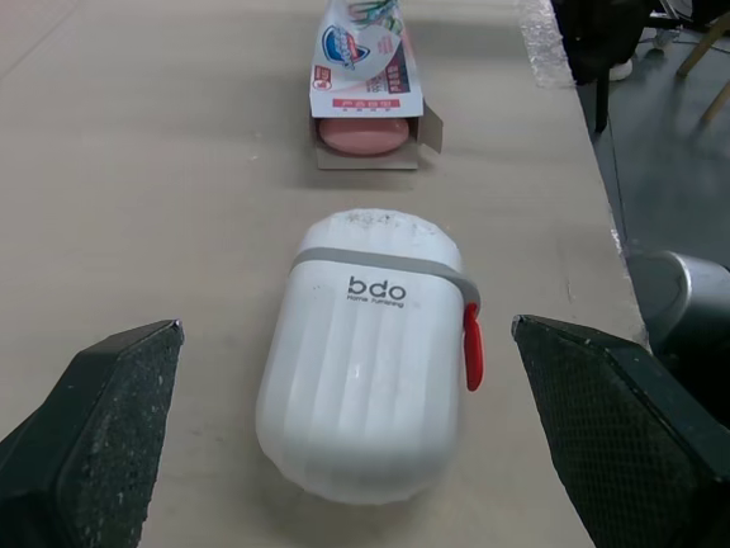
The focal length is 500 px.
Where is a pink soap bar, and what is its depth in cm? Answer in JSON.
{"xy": [364, 135], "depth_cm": 26.0}
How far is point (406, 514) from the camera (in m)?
0.162
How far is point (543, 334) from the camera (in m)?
0.090
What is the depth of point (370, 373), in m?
0.147
